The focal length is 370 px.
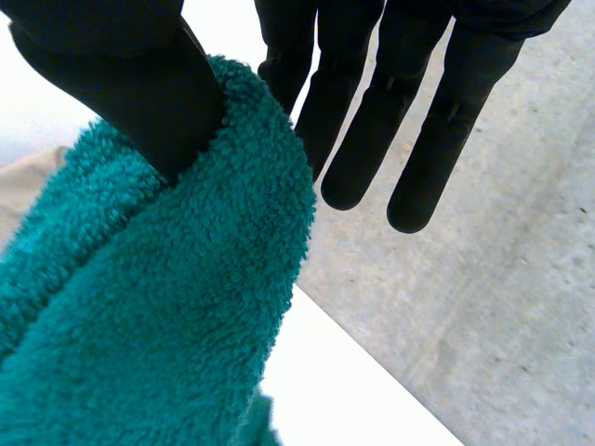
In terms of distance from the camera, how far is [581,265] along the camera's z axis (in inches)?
21.54

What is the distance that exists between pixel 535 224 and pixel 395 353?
34.7 cm

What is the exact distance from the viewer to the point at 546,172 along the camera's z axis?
0.59 meters

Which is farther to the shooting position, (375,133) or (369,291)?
(369,291)

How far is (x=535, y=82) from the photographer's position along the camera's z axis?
623 mm

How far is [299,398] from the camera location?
1.766 ft

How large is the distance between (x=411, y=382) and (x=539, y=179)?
42.7 centimetres

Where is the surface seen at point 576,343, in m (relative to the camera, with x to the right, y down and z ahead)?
(0.419, 0.183, 0.538)

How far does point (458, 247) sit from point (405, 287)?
129 millimetres

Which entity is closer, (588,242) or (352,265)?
(588,242)

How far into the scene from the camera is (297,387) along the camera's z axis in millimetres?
557

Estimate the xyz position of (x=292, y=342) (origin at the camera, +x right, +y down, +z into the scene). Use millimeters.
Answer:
(-3, 223, 665)

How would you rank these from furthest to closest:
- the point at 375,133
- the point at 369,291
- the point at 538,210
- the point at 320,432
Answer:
1. the point at 369,291
2. the point at 538,210
3. the point at 320,432
4. the point at 375,133

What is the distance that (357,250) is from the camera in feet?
2.67

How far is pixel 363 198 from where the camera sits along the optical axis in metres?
0.82

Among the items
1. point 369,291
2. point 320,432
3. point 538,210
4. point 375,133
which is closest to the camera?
point 375,133

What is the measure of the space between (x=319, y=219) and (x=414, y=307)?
1.004ft

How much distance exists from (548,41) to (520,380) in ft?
1.86

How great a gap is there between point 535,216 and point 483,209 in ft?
0.27

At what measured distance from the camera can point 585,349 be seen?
53.0 centimetres

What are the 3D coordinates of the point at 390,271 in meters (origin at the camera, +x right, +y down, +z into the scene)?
(0.198, 0.106, 0.752)

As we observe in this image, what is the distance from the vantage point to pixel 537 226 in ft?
1.94

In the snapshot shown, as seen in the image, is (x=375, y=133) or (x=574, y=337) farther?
(x=574, y=337)
